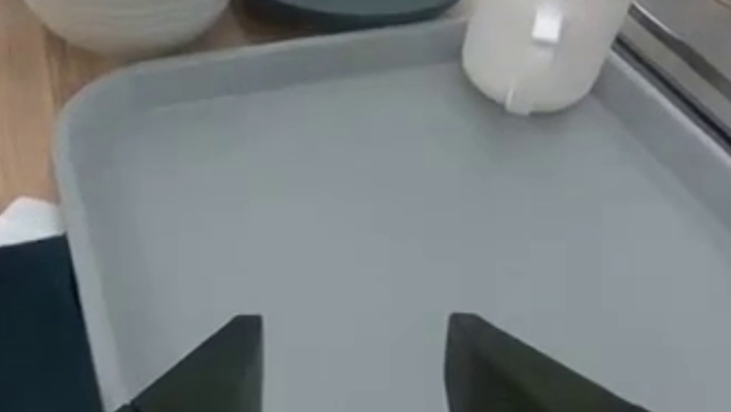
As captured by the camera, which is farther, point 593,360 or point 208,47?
point 208,47

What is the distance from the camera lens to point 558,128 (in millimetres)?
457

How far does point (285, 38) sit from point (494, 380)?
16.79 inches

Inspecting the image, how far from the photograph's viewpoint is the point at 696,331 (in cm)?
35.8

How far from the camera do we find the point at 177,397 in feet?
0.245

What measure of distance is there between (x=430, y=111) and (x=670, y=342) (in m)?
0.189

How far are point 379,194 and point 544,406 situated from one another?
319 millimetres

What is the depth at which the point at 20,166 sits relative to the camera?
373 mm

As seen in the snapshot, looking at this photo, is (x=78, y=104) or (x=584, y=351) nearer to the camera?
(x=584, y=351)

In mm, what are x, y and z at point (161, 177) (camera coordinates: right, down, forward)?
(-110, -15, 381)

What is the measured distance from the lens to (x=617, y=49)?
497mm

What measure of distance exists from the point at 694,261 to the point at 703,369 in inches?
2.70

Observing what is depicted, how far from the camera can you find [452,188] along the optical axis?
40.7cm

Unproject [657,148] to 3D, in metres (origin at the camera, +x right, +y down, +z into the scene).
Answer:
(0.172, -0.034, 0.449)

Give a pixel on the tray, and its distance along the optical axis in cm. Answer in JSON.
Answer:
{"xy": [461, 236], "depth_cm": 38.2}

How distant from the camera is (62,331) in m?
0.290

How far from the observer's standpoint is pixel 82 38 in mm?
413

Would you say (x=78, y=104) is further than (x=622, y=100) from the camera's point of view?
No
